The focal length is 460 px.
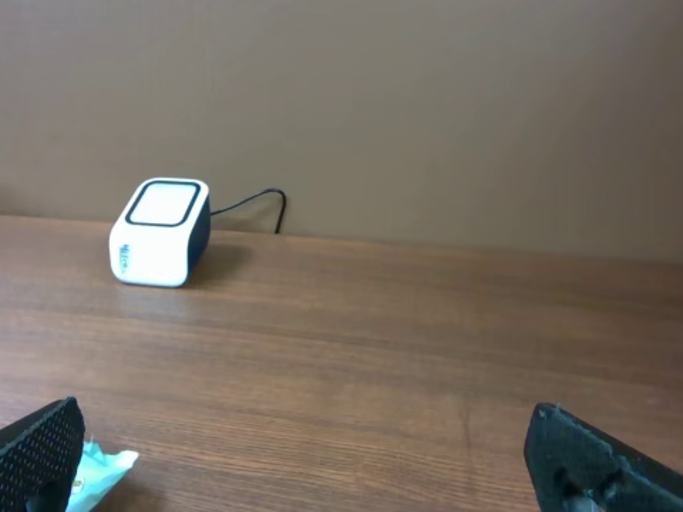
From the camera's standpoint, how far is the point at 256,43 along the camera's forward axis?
53.0cm

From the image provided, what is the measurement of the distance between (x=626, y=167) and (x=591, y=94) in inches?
3.90

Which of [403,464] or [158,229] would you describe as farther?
[158,229]

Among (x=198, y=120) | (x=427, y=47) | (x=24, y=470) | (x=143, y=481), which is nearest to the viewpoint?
(x=24, y=470)

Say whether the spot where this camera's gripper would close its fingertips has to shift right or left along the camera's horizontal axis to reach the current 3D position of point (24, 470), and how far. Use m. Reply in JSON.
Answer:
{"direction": "left", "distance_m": 0.044}

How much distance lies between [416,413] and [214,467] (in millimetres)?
149

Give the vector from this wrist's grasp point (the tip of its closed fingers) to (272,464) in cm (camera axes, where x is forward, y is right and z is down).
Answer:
(20.4, -3.7, 10.1)

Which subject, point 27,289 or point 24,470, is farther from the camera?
point 27,289

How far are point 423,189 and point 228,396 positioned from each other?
36.3 cm

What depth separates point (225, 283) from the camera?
0.502 meters

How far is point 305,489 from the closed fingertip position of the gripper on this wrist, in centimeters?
21.8

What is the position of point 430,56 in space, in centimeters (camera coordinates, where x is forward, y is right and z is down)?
(52.4, 9.9, -22.4)

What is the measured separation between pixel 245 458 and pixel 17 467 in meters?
0.251

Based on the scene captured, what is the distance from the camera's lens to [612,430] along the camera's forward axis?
34.4 centimetres

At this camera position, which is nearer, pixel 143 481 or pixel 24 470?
pixel 24 470

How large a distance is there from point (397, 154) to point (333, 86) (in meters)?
0.113

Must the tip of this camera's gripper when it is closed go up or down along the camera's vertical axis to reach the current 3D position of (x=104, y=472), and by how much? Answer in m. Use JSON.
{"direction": "down", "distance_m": 0.093}

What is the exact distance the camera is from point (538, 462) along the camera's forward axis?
0.308 ft

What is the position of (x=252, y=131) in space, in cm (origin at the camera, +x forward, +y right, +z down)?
(57.7, -11.3, -15.8)

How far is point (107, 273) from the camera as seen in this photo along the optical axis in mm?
509

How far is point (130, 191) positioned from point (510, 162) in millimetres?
502

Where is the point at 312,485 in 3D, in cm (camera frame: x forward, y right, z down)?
(28.6, -1.9, 14.3)

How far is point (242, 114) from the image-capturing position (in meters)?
0.569

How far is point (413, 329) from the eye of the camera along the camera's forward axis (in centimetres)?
44.2

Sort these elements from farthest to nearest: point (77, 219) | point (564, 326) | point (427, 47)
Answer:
point (77, 219) > point (427, 47) > point (564, 326)

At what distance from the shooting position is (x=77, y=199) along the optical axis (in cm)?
63.9

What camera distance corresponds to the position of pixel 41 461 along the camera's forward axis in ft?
0.251
